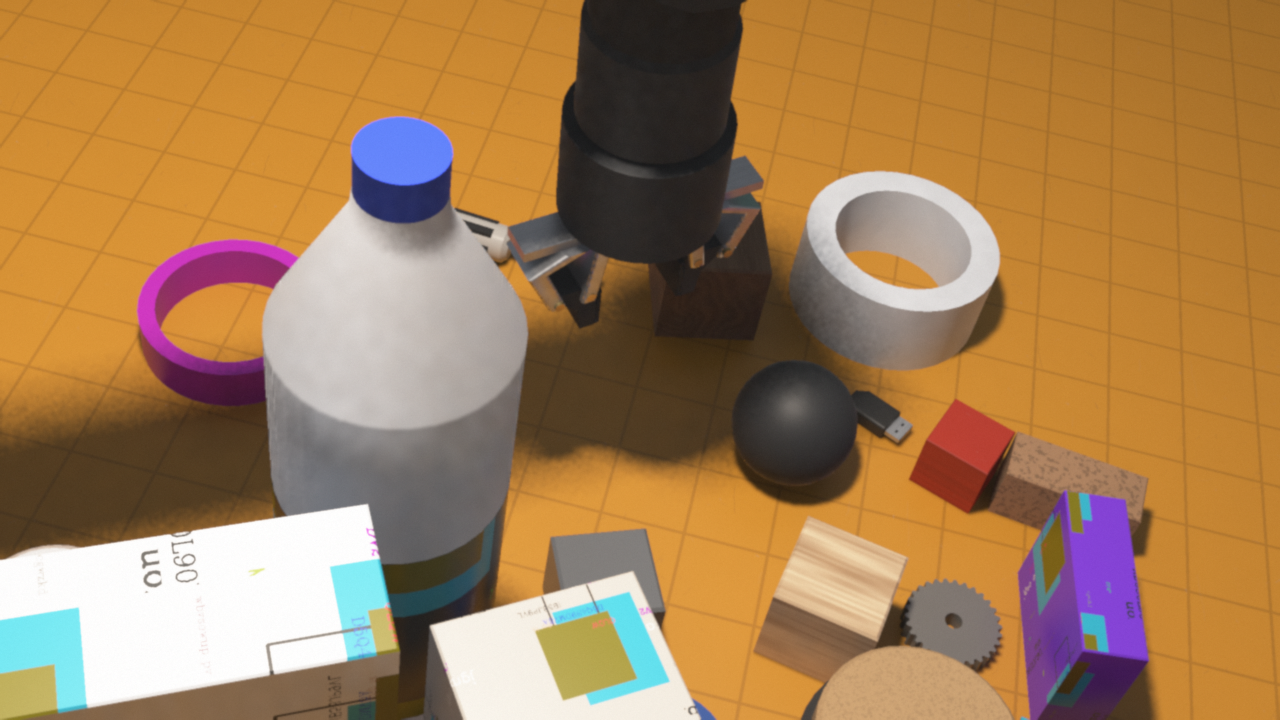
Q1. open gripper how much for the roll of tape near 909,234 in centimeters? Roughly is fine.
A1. around 10 centimetres

